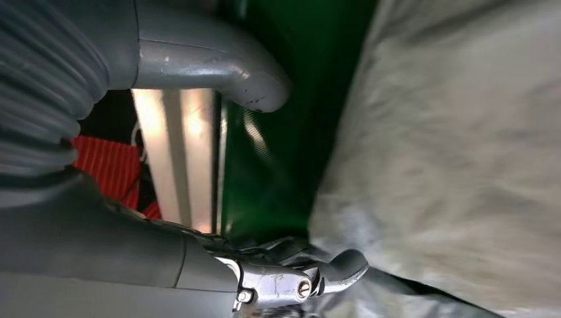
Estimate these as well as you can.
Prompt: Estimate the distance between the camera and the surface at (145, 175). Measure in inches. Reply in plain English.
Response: Close to 23.5 inches.

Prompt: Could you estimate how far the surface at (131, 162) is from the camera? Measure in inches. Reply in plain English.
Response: Its depth is about 22.3 inches.

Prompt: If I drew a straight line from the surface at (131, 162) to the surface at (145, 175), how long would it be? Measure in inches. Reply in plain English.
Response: Around 1.7 inches.

